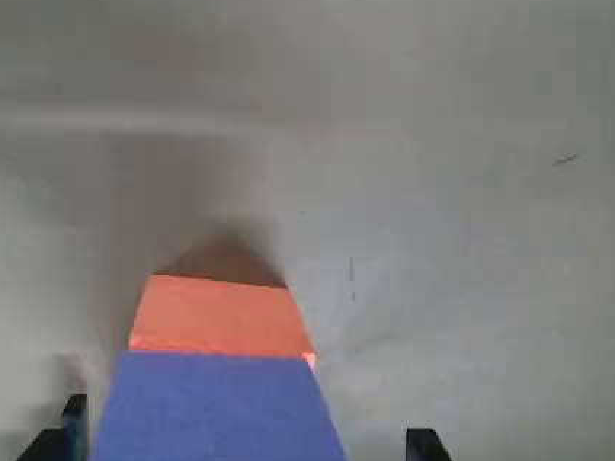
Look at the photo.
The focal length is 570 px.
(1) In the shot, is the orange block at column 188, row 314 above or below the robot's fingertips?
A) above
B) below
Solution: A
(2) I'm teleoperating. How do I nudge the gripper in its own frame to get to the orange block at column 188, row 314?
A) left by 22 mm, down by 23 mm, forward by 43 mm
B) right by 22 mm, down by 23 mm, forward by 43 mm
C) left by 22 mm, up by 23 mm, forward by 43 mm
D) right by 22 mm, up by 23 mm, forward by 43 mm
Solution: C
